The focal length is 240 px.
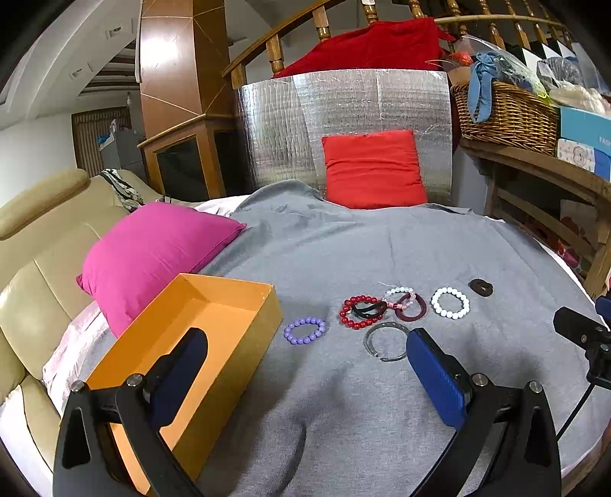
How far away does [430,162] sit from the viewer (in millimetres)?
894

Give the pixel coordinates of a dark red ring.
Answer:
(411,307)

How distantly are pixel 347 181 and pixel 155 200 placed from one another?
83.5 centimetres

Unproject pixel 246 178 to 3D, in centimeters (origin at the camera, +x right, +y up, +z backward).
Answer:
(-30.2, 43.2, -111.9)

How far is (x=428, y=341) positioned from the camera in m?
0.088

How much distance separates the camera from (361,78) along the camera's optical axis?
0.766m

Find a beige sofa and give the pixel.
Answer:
(34,268)

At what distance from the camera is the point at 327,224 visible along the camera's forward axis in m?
0.638

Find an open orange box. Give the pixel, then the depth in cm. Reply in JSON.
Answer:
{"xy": [219, 325], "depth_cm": 34.3}

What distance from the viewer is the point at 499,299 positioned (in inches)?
11.43

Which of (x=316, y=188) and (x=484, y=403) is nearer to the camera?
(x=484, y=403)

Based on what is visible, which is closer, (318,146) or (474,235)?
(474,235)

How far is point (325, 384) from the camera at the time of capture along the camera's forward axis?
24.1cm

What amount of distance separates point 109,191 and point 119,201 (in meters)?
0.077

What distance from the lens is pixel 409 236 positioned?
20.57 inches

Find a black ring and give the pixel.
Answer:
[480, 287]

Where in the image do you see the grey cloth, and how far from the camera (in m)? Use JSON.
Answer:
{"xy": [382, 401], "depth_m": 0.209}

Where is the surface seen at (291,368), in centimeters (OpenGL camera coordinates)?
(-1.8, -12.9, -27.0)

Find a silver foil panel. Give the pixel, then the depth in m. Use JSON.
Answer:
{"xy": [344, 126], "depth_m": 0.911}

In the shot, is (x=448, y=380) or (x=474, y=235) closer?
(x=448, y=380)

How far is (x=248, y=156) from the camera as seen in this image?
105.4 centimetres

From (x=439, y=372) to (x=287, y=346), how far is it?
252 millimetres

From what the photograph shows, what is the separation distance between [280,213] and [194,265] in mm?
302
